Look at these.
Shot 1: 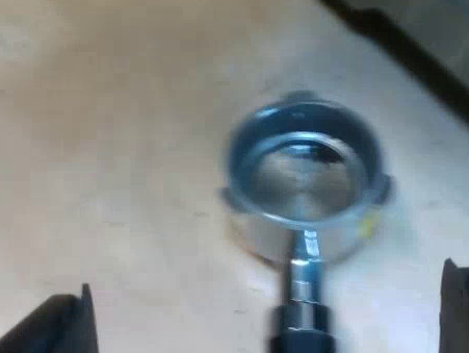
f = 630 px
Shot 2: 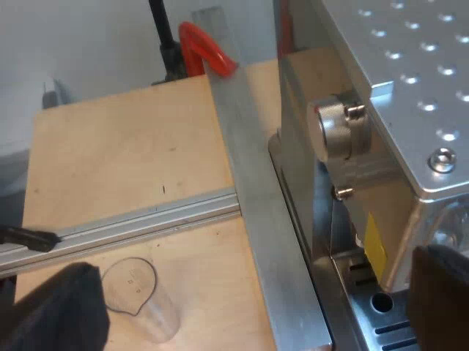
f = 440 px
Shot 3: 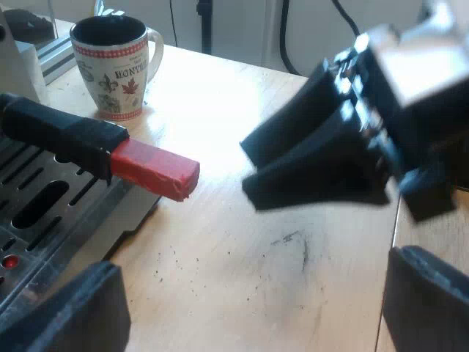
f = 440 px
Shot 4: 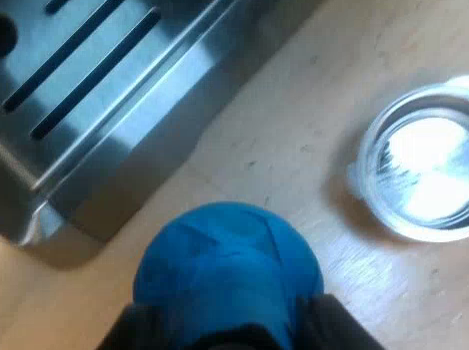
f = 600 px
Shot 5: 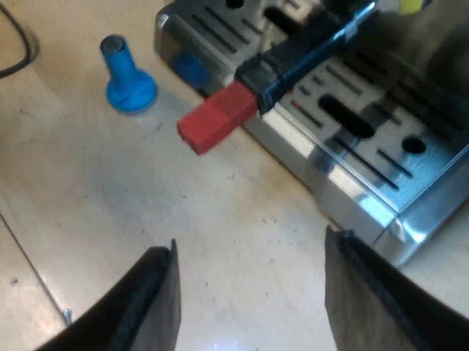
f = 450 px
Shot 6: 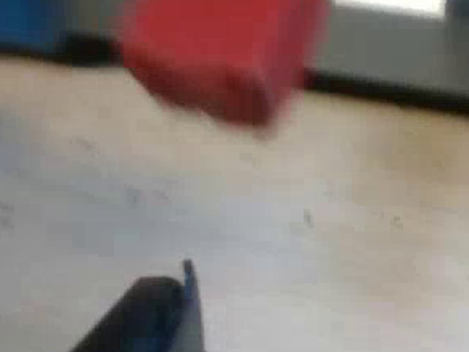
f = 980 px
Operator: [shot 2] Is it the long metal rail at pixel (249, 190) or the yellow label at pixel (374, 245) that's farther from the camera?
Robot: The long metal rail
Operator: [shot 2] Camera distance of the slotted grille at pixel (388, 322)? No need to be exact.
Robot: About 16 inches
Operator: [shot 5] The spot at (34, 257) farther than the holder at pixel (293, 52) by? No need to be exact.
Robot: About 4 inches
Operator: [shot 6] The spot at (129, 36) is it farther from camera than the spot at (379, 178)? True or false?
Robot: False
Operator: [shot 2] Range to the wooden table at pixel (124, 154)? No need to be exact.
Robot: About 26 inches
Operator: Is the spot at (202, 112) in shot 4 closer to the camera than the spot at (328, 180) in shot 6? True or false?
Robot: True
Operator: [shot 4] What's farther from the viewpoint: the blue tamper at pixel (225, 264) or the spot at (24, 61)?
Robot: The spot at (24, 61)
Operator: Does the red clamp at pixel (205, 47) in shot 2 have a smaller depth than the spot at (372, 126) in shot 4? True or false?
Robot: False
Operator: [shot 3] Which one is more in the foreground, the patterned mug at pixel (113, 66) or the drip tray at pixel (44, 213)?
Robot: The drip tray
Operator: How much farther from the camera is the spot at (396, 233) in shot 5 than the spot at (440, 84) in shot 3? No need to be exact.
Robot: 5 inches
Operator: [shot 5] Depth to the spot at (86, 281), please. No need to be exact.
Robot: About 15 inches
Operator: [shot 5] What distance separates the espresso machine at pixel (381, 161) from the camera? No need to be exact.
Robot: About 14 inches
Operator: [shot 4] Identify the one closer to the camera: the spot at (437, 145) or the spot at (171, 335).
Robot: The spot at (171, 335)
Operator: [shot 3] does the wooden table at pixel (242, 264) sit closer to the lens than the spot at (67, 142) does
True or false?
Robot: False
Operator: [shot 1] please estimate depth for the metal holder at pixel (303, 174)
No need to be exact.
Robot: About 10 inches
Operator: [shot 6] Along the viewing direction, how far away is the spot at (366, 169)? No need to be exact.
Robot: About 11 inches
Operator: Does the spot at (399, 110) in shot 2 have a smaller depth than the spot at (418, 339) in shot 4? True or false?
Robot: True
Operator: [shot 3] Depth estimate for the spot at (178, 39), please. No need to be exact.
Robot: About 53 inches
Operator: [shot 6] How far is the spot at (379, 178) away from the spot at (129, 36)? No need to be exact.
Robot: About 7 inches
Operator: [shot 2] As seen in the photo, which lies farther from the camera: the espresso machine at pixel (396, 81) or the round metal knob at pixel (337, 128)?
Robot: The round metal knob
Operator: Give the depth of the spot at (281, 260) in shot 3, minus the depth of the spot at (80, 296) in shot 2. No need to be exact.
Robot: 11 inches
